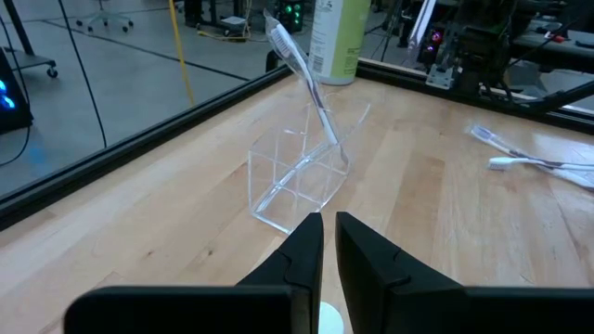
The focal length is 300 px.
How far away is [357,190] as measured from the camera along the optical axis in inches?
14.16

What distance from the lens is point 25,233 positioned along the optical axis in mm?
256

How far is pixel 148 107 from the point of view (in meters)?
2.364

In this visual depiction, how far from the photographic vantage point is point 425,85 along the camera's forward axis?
66.5cm

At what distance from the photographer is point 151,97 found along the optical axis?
2.496 metres

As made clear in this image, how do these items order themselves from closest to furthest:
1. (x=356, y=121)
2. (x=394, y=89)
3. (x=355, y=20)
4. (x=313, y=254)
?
(x=313, y=254)
(x=356, y=121)
(x=355, y=20)
(x=394, y=89)

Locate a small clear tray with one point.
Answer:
[299,181]

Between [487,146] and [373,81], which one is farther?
[373,81]

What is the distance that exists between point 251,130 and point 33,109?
2573 millimetres

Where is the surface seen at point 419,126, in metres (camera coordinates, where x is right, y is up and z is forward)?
(0.208, 0.075, 0.521)

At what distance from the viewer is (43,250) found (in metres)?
0.244

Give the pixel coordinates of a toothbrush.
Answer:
(306, 79)

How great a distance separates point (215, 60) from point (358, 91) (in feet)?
10.388

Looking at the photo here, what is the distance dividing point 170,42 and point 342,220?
4.420 m

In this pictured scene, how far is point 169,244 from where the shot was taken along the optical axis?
26.5 cm

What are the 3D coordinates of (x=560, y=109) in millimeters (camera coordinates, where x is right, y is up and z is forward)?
(533, 122, 607)

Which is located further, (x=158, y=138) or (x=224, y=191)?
(x=158, y=138)

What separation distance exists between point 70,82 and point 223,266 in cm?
318.2

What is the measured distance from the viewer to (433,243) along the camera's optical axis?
30.1 centimetres
